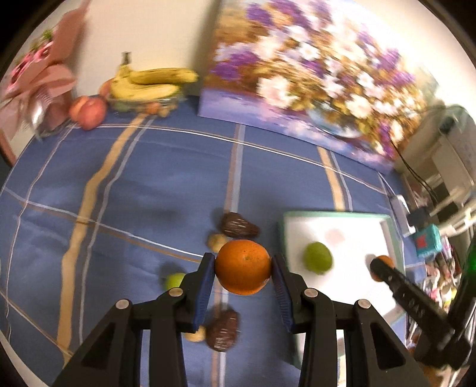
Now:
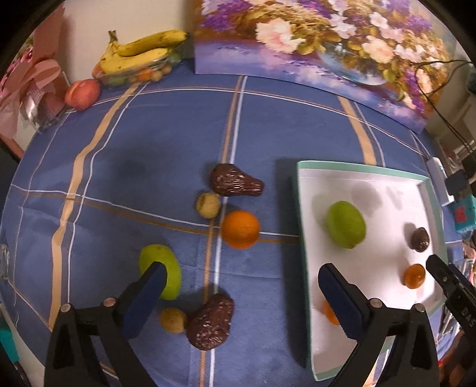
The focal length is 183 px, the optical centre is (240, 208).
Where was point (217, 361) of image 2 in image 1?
[227, 363]
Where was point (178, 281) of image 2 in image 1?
hidden
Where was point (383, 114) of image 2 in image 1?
[355, 161]
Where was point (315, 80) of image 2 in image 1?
[300, 133]
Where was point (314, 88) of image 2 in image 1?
[298, 140]
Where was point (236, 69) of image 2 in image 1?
[235, 117]
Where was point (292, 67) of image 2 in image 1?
[282, 121]
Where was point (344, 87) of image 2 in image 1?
[324, 139]
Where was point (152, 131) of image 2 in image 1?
[164, 171]
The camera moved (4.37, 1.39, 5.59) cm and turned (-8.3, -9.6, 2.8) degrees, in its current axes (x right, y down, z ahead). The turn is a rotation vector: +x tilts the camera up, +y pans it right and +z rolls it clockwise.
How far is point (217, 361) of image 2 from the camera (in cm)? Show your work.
In image 1: (227, 363)
Lens distortion: too large to triangulate
Estimated depth ~ 13.0 cm
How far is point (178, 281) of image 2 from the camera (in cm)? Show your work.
In image 1: hidden, so can't triangulate
Estimated depth ~ 14.2 cm
